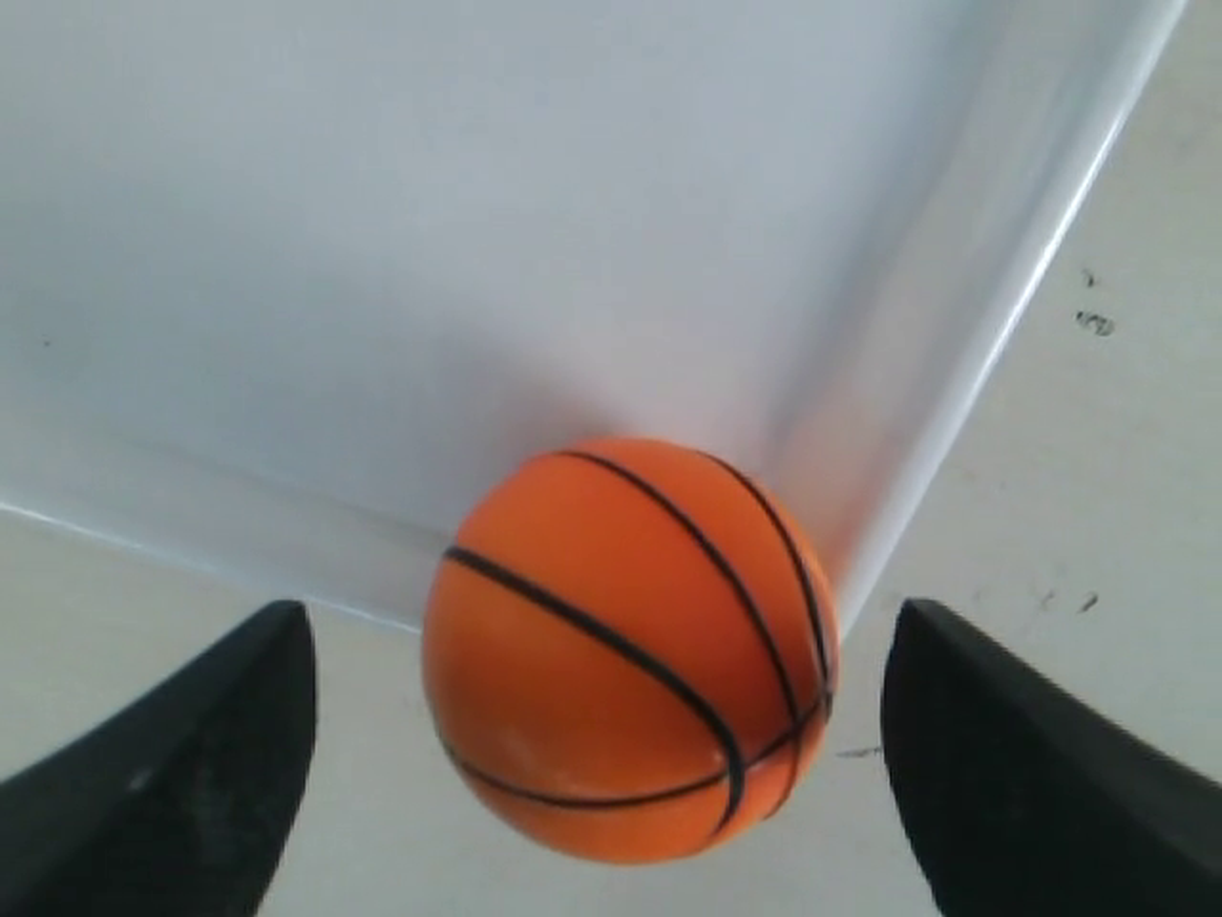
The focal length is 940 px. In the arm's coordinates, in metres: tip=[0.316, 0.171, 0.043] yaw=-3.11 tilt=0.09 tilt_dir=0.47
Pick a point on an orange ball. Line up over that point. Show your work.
Orange ball: pixel (631, 644)
Going straight down, the gripper lands at: (604, 668)
Gap right in the image ~ 0.003 m
Gap up in the image ~ 0.008 m
Image right, in the arm's axes = (cos(yaw), sin(yaw)) = (cos(-3.11), sin(-3.11)) = (-1.000, -0.032)
Image up, in the arm's axes = (-sin(yaw), cos(yaw)) = (0.032, -1.000)
Move = gap right * image right + gap up * image up = 0.003 * (-1.000, -0.032) + 0.008 * (0.032, -1.000) = (-0.003, -0.008) m
Target = tip + move = (0.316, 0.171) + (-0.003, -0.008) = (0.313, 0.163) m
Length of the move = sqrt((-0.003)**2 + (-0.008)**2) = 0.009 m
Lined up before moving (within 0.02 m)? 0.009 < 0.02, so yes
